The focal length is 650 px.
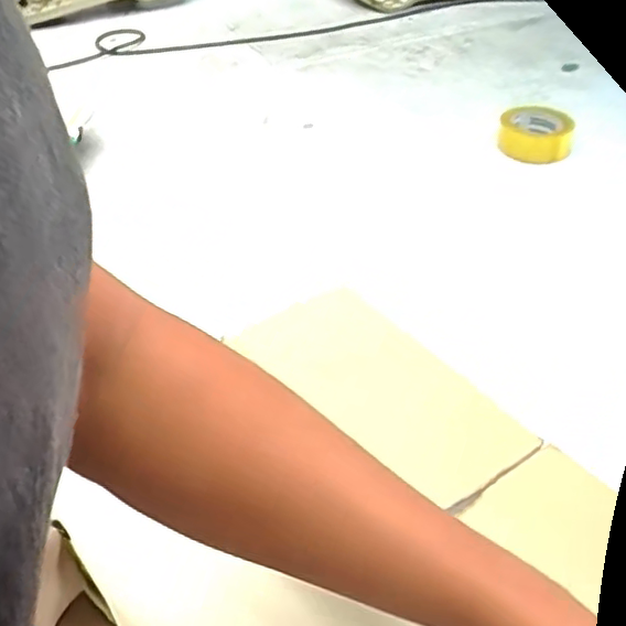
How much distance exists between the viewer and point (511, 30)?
1.522 metres

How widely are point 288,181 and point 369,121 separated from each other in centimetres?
19.4

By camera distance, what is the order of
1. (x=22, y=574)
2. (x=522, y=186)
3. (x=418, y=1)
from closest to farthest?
1. (x=22, y=574)
2. (x=522, y=186)
3. (x=418, y=1)

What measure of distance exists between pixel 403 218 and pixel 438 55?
0.407 meters

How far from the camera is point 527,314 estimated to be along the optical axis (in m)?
1.215

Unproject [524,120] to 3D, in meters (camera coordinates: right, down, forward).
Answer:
(0.325, -0.297, 0.995)

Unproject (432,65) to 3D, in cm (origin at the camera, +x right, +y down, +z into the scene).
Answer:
(24.5, -50.8, 132.4)

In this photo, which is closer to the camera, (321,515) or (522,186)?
(321,515)

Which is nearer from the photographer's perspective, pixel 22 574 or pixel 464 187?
pixel 22 574

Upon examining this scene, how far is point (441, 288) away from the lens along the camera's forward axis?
1263 mm

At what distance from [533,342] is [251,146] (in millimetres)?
653

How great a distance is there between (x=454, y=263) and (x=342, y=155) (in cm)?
29.2

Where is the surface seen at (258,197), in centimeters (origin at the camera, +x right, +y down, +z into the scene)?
(-10.7, -22.7, 127.0)

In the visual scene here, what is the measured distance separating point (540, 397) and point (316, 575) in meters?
1.091

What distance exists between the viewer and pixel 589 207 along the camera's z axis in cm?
103.4

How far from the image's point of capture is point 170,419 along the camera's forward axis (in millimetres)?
269

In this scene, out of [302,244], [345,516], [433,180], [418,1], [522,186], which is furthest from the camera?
[418,1]

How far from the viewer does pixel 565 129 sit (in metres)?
0.954

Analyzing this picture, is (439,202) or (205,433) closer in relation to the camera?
(205,433)

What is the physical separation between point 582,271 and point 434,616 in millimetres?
963

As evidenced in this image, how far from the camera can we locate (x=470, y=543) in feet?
0.928

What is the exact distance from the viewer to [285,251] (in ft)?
4.333

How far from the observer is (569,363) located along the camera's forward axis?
1240mm
